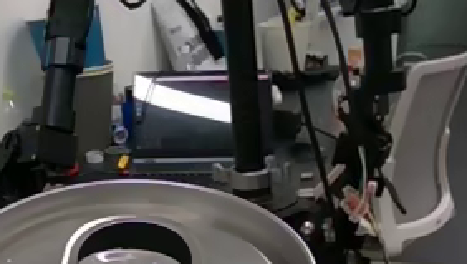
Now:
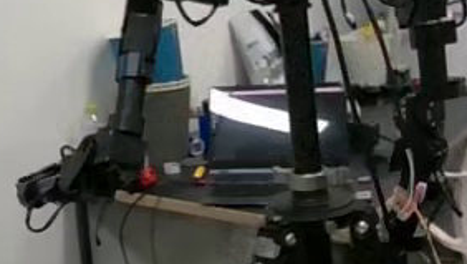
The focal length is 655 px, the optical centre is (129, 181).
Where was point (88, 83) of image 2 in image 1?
[6, 68]
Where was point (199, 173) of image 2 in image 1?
[123, 163]
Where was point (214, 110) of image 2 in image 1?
[139, 97]
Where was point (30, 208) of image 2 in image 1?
out of view
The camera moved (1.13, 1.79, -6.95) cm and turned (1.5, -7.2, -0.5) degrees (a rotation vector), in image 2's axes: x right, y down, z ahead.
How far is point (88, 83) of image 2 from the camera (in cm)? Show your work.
Match in image 1: (6, 68)
Lens distortion: small
With the camera's turn undone = (6, 68) rotated by (-1.5, 7.2, 0.5) degrees = (91, 86)
Shift in x = 91 - 88 = 3 px, too small to triangulate
Depth ≈ 182.4 cm
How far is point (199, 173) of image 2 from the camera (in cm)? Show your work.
Match in image 1: (123, 163)
Lens distortion: small
With the camera's turn undone = (123, 163) rotated by (-1.5, 7.2, 0.5) degrees = (206, 180)
Shift in x = 206 - 199 = 7 px, too small to triangulate
Depth ≈ 176.6 cm
